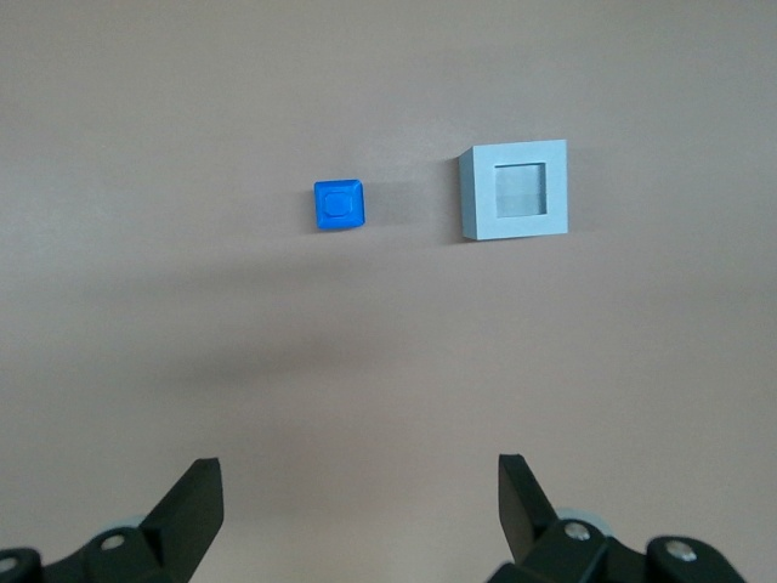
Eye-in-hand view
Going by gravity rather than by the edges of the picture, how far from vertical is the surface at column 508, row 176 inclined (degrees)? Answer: 89
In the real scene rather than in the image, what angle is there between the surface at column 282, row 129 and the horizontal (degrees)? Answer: 0
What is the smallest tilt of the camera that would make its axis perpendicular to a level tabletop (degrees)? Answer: 9
